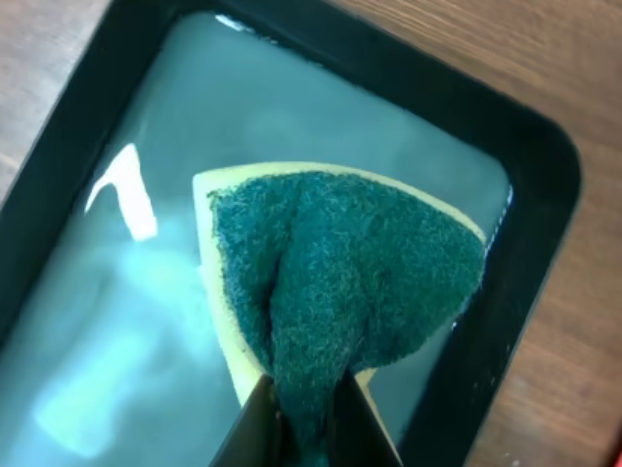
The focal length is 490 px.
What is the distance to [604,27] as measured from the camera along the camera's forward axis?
0.763 feet

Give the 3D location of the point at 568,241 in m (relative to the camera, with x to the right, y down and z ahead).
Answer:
(0.121, 0.004, 0.228)

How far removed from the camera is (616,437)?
0.228 m

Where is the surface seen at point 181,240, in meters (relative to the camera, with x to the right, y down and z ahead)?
(-0.055, 0.003, 0.206)

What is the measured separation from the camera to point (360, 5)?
22.1 cm

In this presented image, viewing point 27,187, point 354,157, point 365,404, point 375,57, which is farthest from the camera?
point 354,157

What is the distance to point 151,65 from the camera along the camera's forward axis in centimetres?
20.5

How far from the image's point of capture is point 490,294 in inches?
8.11

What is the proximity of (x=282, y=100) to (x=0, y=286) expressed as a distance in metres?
0.132

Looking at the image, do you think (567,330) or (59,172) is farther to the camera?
(567,330)

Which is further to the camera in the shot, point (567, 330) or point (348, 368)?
point (567, 330)

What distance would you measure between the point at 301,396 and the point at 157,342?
0.449 feet

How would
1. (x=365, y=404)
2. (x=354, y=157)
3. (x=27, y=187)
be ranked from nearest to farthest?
(x=365, y=404), (x=27, y=187), (x=354, y=157)

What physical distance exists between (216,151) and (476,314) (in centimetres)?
13.1

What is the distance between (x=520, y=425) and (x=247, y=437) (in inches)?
7.73

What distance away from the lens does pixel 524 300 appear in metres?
0.185

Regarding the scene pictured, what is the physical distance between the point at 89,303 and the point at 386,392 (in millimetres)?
131

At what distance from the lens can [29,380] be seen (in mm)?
199

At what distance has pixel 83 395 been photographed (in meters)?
0.201

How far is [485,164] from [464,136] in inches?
0.66

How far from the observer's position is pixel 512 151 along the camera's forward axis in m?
0.207

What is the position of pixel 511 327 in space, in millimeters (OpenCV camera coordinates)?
(76, 36, 185)

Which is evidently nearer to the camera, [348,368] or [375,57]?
[348,368]
